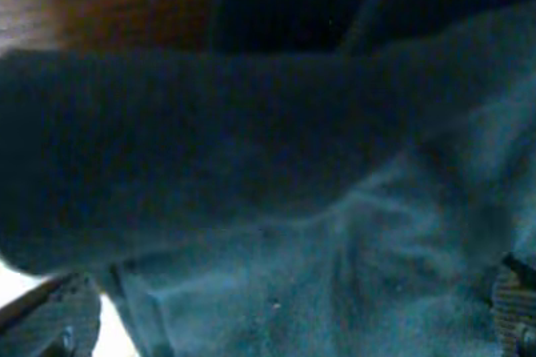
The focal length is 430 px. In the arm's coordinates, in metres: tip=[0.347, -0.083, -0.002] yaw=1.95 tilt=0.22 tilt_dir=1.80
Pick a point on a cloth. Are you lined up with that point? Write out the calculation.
Cloth: pixel (378, 196)
Going straight down, the gripper lands at: (290, 267)
Offset right in the picture: about 0.019 m
Offset up in the picture: about 0.018 m
Picture right, in the arm's axes = (cos(yaw), sin(yaw)) = (cos(1.95), sin(1.95)) = (-0.370, 0.929)
Picture up, in the arm's axes = (-sin(yaw), cos(yaw)) = (-0.929, -0.370)
Move = offset right * picture right + offset up * picture up = 0.019 * (-0.370, 0.929) + 0.018 * (-0.929, -0.370) = (-0.024, 0.011) m
Target = tip + move = (0.347, -0.083) + (-0.024, 0.011) = (0.323, -0.072) m
Length of the move = sqrt((-0.024)^2 + 0.011^2) = 0.026 m
Lined up (within 0.02 m)? 0.026 >= 0.02, so no
